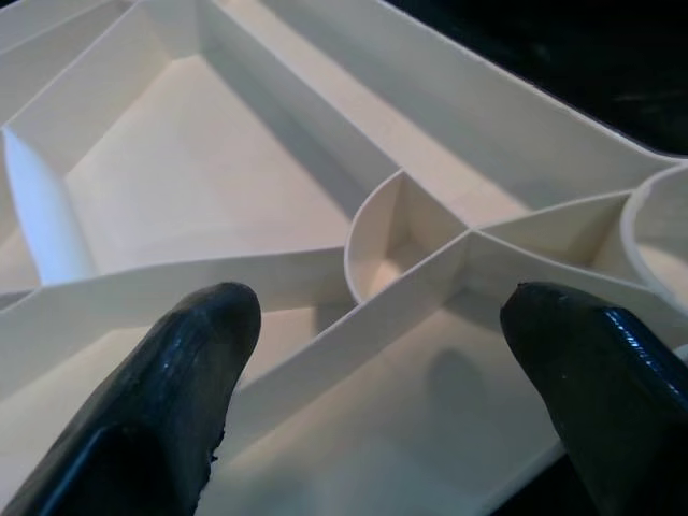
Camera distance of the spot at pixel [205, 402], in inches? About 3 inches.
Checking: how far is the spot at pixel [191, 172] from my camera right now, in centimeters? The spot at pixel [191, 172] sits about 21 centimeters away.
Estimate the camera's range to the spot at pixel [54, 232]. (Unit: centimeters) Roughly 18 centimeters from the viewpoint.
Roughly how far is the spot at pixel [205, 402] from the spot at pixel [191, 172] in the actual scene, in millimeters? roughly 160 millimeters
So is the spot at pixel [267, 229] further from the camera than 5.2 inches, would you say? yep
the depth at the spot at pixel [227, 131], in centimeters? 22 centimeters or so.
